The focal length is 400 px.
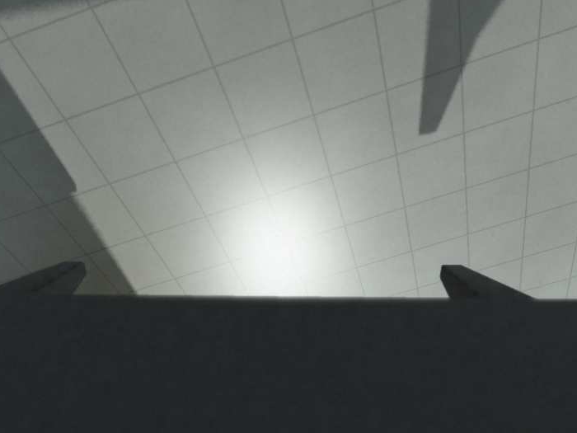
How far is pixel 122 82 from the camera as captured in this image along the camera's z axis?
0.11m

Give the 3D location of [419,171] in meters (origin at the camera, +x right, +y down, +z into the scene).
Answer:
(0.045, -0.016, 0.136)

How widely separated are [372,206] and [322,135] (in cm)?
3.4

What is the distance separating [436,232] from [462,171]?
0.088 ft

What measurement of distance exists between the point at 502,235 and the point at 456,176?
3.9 cm

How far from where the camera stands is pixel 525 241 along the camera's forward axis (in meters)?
0.16

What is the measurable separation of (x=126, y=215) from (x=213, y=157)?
3.7 centimetres

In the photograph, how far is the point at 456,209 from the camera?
0.15 metres

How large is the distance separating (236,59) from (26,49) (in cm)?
5.3

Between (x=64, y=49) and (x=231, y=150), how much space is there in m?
0.05

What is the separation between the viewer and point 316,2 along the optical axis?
4.02 inches

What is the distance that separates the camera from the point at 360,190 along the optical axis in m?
0.14

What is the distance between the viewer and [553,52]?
0.12 metres

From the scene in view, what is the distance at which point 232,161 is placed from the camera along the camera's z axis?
0.13 meters

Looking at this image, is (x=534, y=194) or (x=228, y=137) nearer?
(x=228, y=137)

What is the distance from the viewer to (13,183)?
122mm

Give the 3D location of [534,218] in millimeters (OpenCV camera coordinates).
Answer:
(96, 1, 155)

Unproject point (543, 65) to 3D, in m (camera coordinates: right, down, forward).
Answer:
(0.076, -0.045, 0.119)

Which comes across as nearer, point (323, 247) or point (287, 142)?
point (287, 142)

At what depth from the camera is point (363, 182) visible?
0.14 m
